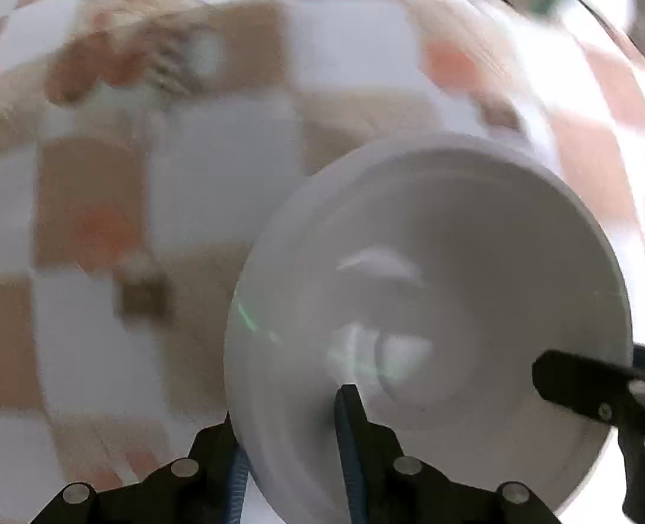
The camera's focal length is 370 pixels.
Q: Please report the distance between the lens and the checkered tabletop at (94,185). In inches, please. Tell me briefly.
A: That's 5.0 in.
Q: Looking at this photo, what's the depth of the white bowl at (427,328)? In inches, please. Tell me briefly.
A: I'd estimate 5.0 in.
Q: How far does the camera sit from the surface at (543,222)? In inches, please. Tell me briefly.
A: Estimated at 3.9 in.
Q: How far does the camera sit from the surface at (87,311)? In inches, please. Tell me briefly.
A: Close to 4.7 in.
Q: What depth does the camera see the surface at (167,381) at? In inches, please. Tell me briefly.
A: Roughly 4.7 in.
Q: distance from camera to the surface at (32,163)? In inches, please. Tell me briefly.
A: I'd say 5.0 in.
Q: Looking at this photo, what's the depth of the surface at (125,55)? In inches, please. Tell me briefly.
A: The camera is 5.4 in from the surface at (125,55).
